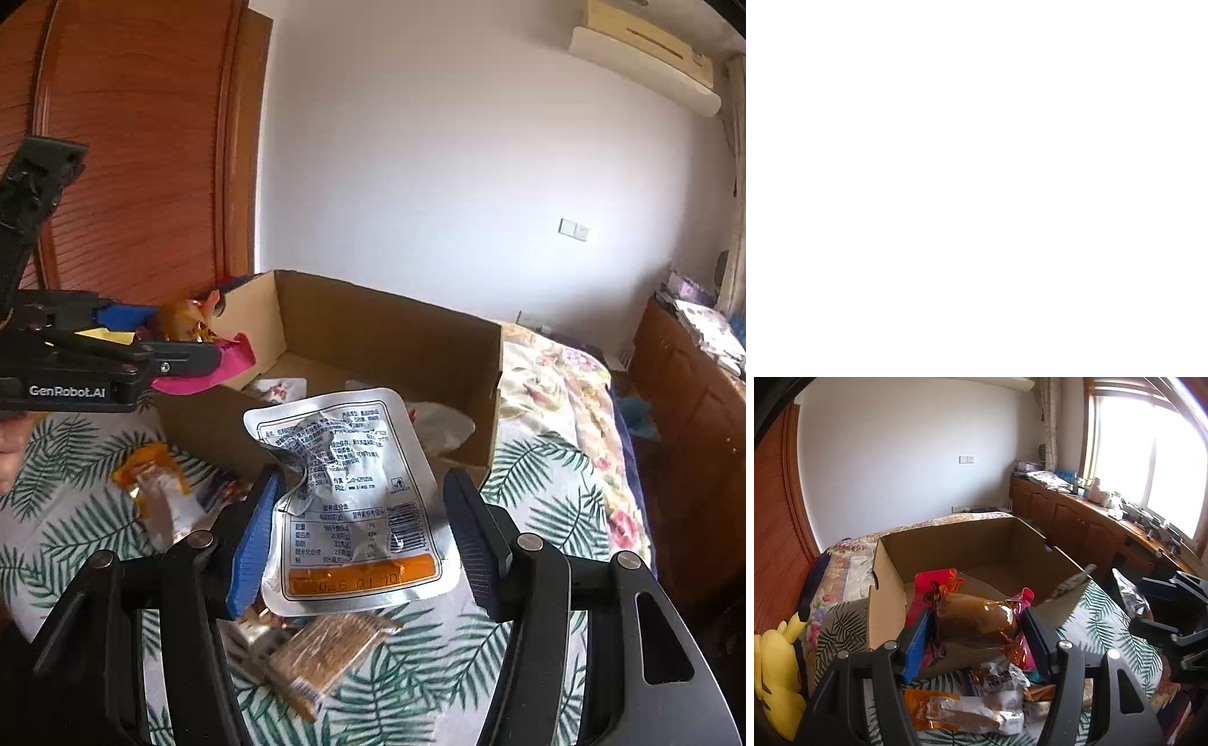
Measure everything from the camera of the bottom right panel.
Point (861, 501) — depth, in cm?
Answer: About 148.3 centimetres.
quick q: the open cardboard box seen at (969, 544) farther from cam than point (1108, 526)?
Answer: nope
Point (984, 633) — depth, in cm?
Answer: It's 9.5 centimetres away.
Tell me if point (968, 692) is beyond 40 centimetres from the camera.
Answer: nope
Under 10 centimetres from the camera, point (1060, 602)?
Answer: nope
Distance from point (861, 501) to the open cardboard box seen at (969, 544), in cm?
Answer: Just about 179.4 centimetres.
